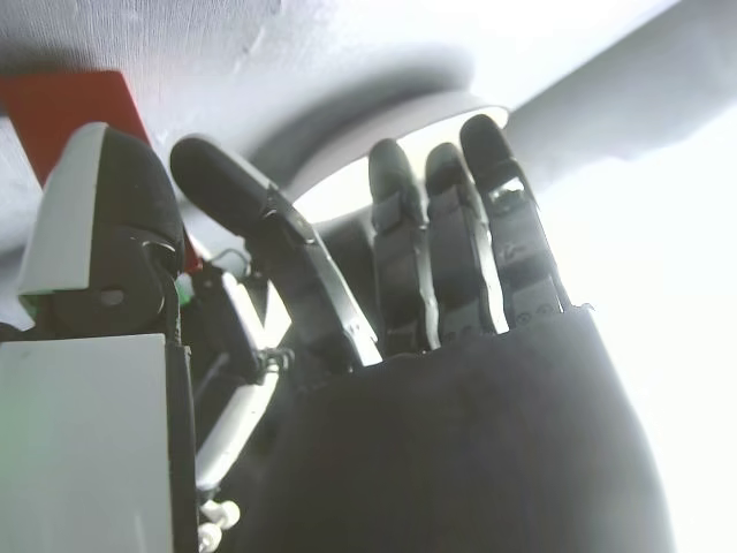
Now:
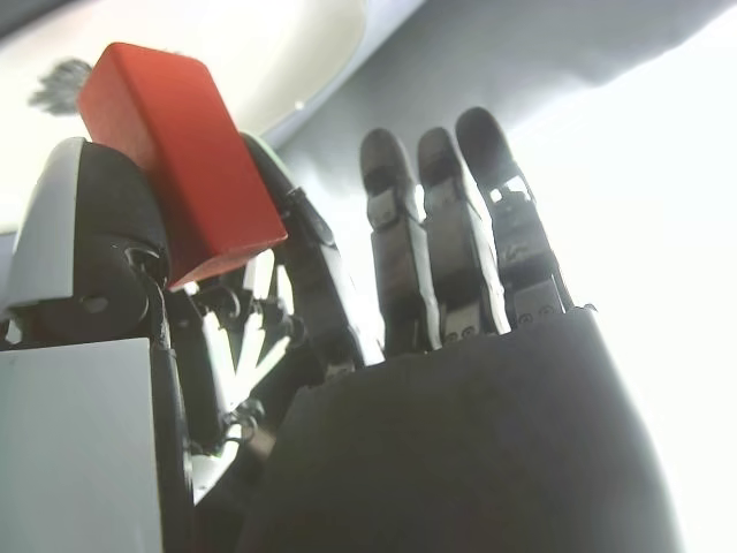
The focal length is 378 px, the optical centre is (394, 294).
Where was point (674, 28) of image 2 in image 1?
[699, 128]
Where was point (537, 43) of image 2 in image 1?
[599, 133]
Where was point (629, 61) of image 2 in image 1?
[667, 148]
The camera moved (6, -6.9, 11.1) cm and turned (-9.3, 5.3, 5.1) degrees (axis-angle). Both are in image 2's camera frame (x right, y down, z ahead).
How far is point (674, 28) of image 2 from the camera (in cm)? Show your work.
In image 1: (699, 128)
Lens distortion: small
Corrected for the turn = (699, 128) rotated by (9.3, -5.3, -5.1) degrees = (651, 37)
Shift in x = 651 − 674 = -23 px
Pixels from centre = 651 − 394 = 257 px
Depth = (focal length × move right − pixels from centre × move ahead) ÷ shift = (378 × 6 − 257 × 11.1) ÷ (-23) = (2268 − 2852.7) ÷ (-23) = -584.7 ÷ (-23) = 25.4 cm
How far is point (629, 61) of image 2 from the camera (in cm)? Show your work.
In image 1: (667, 148)
Lens distortion: small
Corrected for the turn = (667, 148) rotated by (9.3, -5.3, -5.1) degrees = (620, 60)
Shift in x = 620 − 629 = -9 px, too small to triangulate
Depth by eye ≈ 28.4 cm
